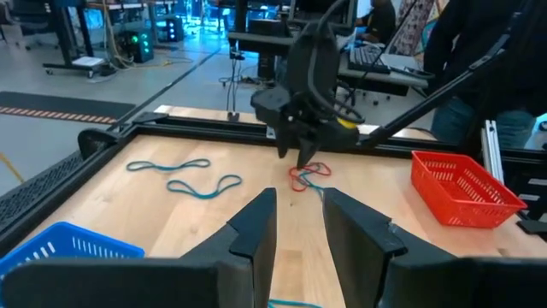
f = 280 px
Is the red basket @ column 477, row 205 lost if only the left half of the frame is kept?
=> yes
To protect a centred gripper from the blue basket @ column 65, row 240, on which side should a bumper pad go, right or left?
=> left
